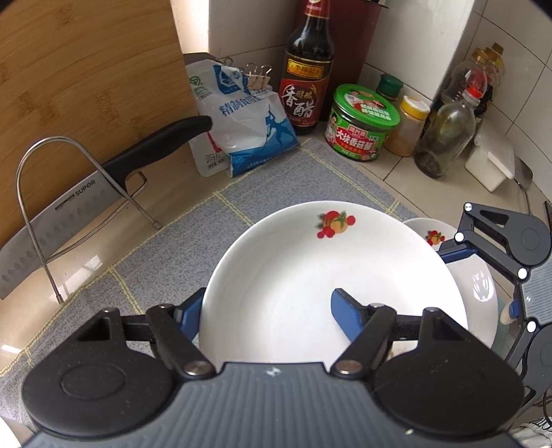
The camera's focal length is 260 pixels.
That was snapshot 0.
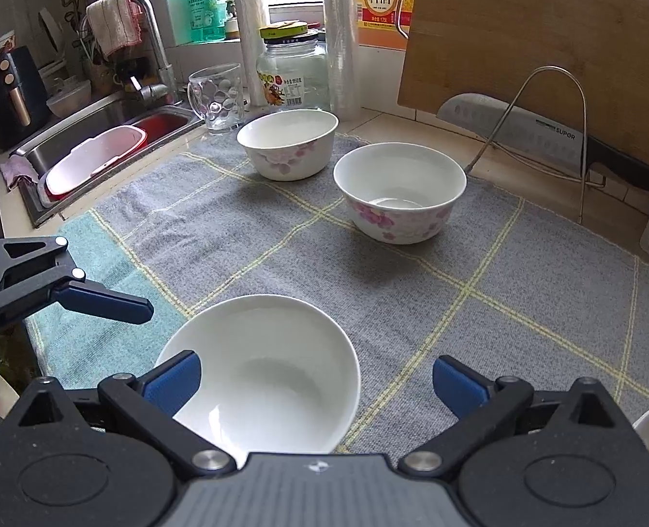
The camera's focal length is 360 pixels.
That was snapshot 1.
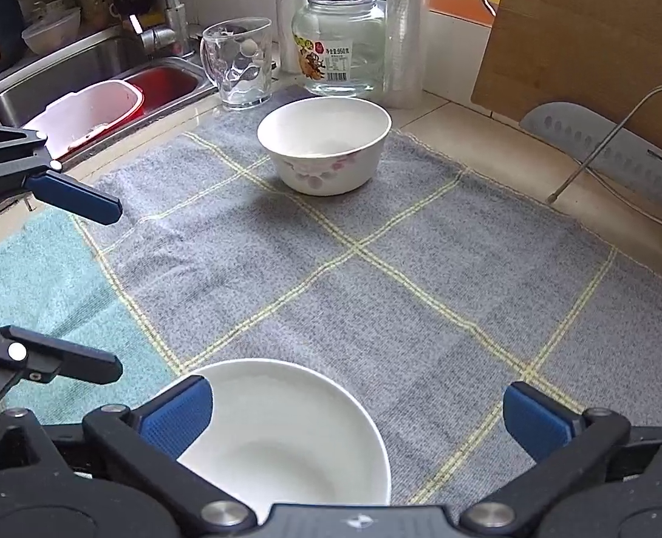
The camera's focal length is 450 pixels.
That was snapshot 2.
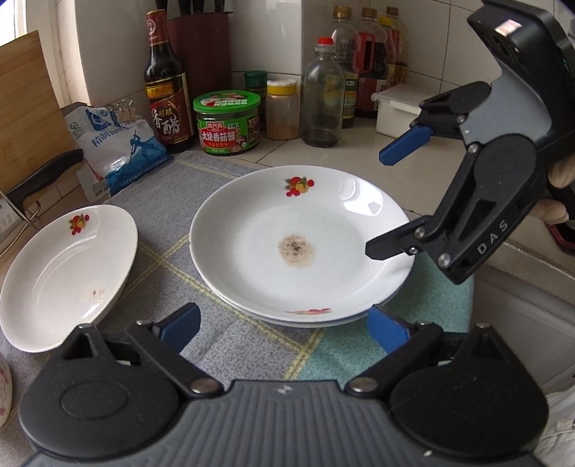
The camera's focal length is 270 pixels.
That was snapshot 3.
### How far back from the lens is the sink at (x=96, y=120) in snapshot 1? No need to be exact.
0.86 meters

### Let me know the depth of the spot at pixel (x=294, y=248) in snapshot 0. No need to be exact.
0.17 meters

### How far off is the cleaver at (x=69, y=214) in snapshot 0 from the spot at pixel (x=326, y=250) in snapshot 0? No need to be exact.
0.23 meters

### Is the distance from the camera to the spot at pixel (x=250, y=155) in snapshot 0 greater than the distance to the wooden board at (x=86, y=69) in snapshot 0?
Yes

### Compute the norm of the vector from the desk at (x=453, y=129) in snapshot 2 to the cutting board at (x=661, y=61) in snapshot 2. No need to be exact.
0.24 meters

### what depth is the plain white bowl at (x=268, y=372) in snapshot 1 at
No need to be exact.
0.17 meters

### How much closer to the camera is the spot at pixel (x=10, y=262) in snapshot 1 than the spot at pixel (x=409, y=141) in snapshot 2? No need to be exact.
0.30 meters

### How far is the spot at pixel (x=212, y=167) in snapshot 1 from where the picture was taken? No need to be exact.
0.43 meters

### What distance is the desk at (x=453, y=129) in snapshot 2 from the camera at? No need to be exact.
0.46 meters

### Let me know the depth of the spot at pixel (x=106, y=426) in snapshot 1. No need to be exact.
0.07 meters

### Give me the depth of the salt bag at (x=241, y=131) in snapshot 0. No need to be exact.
0.29 meters

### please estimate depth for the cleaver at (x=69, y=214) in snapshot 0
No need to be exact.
0.18 meters

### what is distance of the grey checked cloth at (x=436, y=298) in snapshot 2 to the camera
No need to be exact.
0.30 meters

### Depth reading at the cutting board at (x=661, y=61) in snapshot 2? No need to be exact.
0.26 meters

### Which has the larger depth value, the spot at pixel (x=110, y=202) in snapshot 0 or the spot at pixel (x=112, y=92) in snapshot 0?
The spot at pixel (x=110, y=202) in snapshot 0

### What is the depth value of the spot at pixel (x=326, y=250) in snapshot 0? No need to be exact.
0.18 meters

